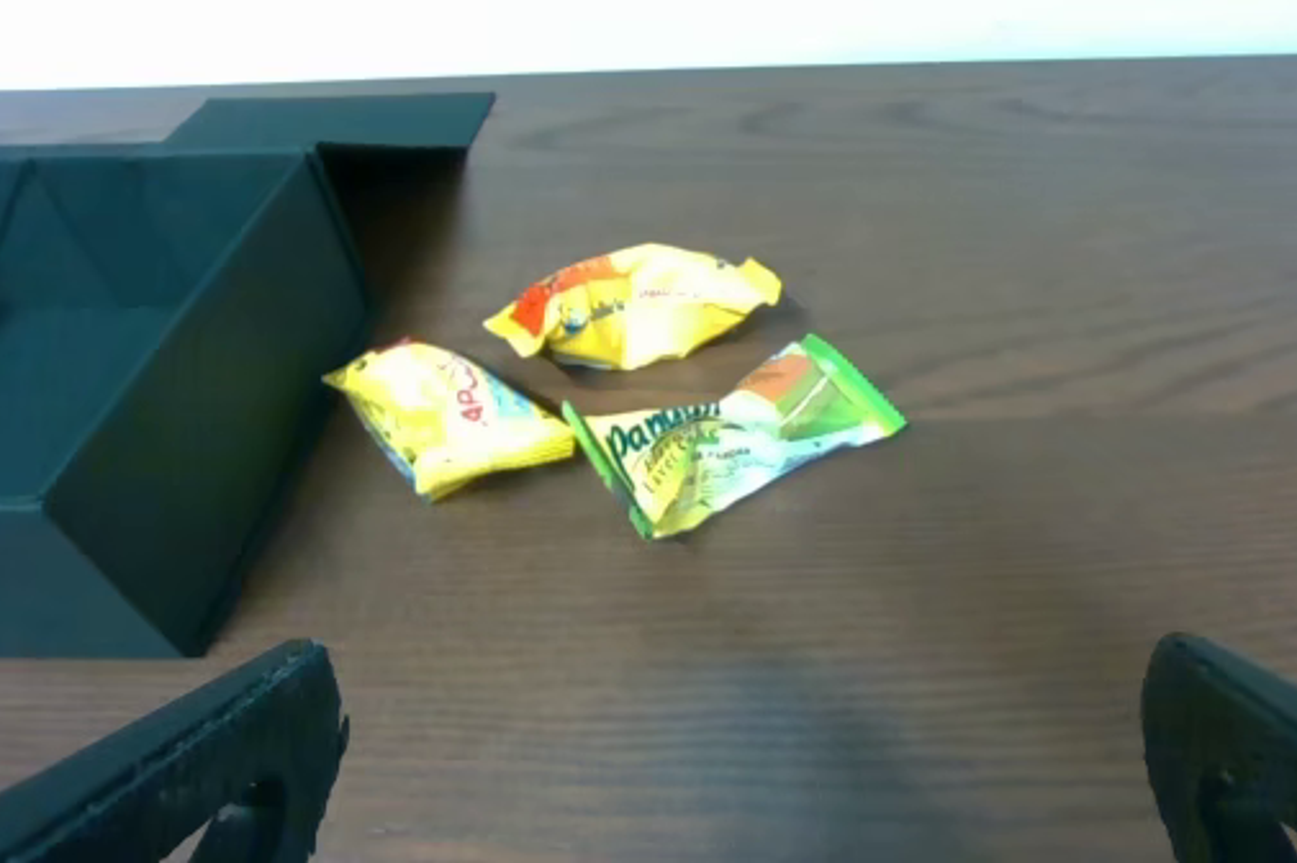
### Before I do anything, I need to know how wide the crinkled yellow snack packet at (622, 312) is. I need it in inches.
about 1.9 inches

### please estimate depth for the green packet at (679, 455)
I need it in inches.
about 11.0 inches

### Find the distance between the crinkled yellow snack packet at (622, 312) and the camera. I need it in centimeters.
about 34.0 centimeters

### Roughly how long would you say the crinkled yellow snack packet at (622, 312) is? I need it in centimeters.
about 11.0 centimeters

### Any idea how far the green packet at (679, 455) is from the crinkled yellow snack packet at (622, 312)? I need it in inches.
about 3.4 inches

